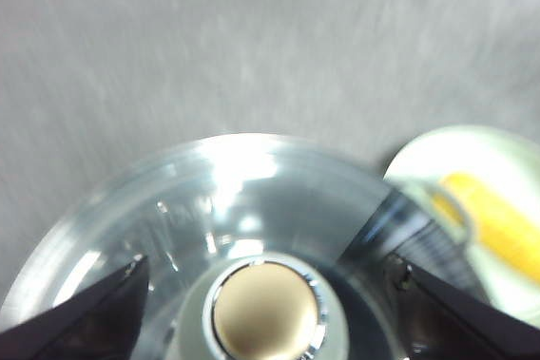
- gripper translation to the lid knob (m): left by 0.00, down by 0.03, forward by 0.02
